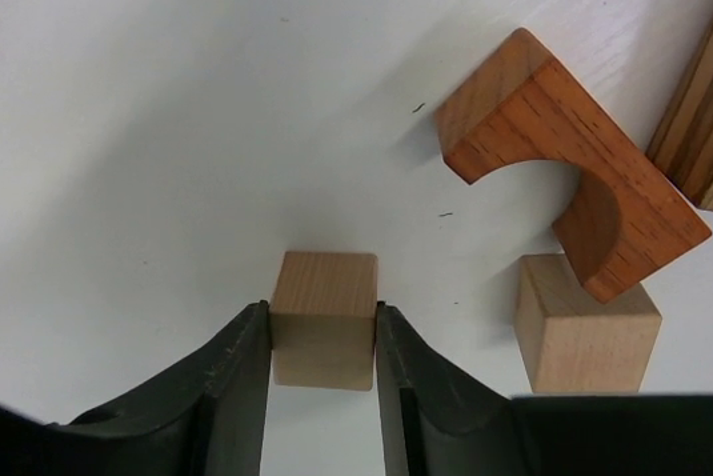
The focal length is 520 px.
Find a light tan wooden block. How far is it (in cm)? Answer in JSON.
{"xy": [324, 296], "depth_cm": 14.7}
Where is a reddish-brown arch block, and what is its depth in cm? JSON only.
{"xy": [520, 110], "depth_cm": 10.5}
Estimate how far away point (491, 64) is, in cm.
12.3
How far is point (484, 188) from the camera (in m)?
0.147
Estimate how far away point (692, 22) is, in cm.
12.0
